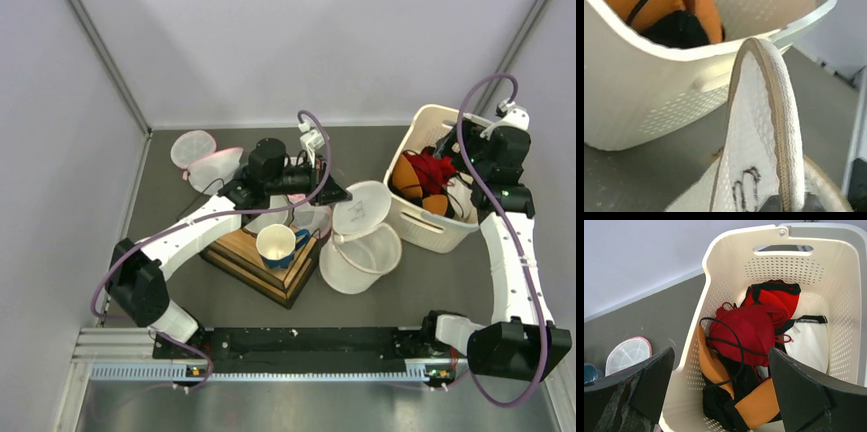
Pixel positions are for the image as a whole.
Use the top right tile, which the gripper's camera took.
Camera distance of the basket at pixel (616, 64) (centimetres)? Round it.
29 cm
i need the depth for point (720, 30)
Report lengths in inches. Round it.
16 in
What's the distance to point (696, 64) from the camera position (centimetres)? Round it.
29 cm
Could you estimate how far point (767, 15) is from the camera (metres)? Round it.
0.49 m
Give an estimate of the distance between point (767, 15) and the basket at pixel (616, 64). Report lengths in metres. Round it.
0.25 m
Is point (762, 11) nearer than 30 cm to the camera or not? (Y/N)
N
